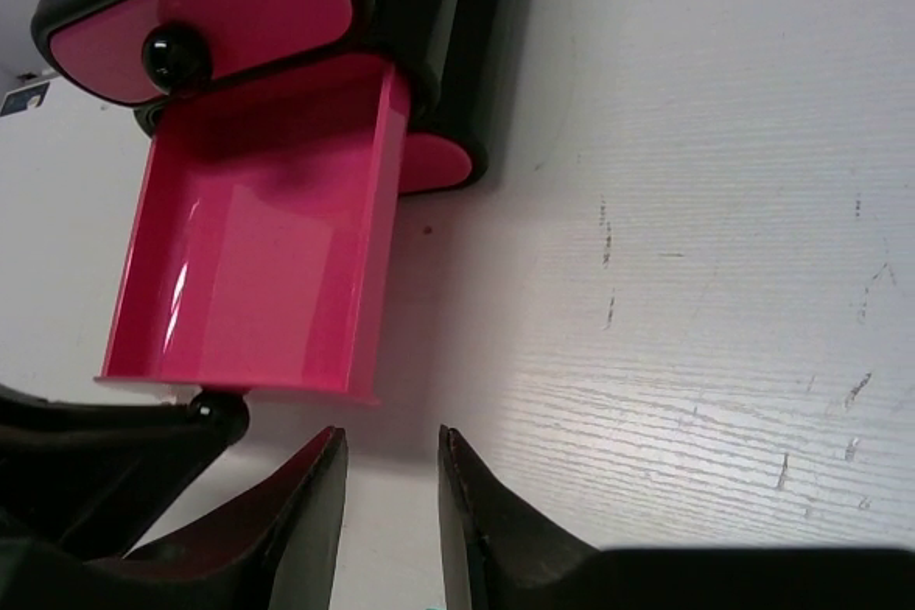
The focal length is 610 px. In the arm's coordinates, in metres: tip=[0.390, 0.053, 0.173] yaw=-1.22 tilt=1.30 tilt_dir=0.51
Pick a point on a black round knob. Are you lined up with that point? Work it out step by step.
Black round knob: at (176, 53)
Where the gripper would land if lowered vertically: (574, 523)
Gap right in the image ≈ -0.117 m
Gap up in the image ≈ 0.193 m
Image right, in the arm's axes = (cos(yaw), sin(yaw)) = (cos(-1.22), sin(-1.22)) = (0.344, -0.939)
Image up, in the arm's axes = (-sin(yaw), cos(yaw)) = (0.939, 0.344)
Move = gap right × image right + gap up × image up = -0.117 × (0.344, -0.939) + 0.193 × (0.939, 0.344) = (0.141, 0.176) m
Target = tip + move = (0.390, 0.053) + (0.141, 0.176) = (0.531, 0.229) m
Distance to move = √(0.141² + 0.176²) = 0.226 m
Lined up (within 0.02 m)? 0.226 ≥ 0.02, so no
